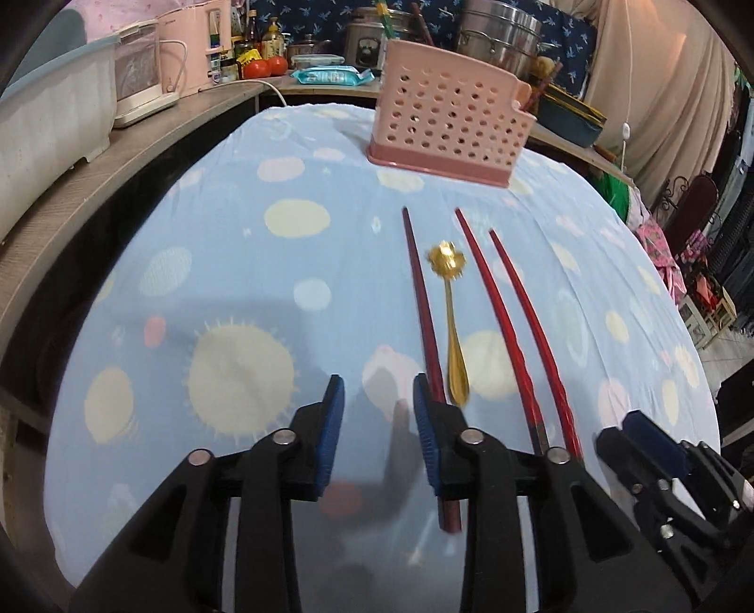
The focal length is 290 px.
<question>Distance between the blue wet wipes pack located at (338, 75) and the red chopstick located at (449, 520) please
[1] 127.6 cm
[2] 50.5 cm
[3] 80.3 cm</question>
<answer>3</answer>
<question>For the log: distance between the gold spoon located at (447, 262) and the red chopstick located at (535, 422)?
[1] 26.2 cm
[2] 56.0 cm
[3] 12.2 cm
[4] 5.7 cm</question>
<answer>3</answer>
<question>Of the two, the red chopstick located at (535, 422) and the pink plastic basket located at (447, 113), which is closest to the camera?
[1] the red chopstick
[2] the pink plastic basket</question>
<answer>1</answer>
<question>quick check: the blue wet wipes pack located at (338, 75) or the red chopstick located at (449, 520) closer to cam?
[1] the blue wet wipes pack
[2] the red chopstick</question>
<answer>2</answer>
